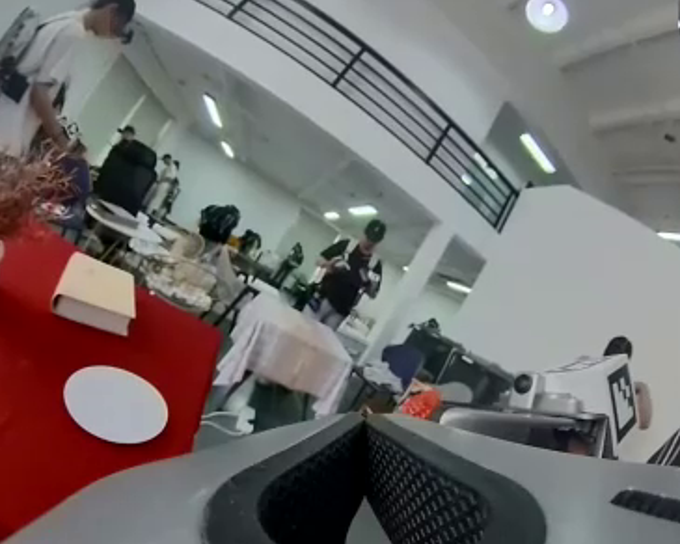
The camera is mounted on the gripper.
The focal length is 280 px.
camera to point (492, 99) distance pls 3.60m.
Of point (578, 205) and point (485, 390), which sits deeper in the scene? Point (578, 205) is the farther one.
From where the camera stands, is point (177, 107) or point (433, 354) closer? Point (433, 354) is closest.
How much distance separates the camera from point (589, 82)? Estimated at 3.40m.
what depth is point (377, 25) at Close to 2.99m.
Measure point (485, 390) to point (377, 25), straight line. Just about 4.40m.
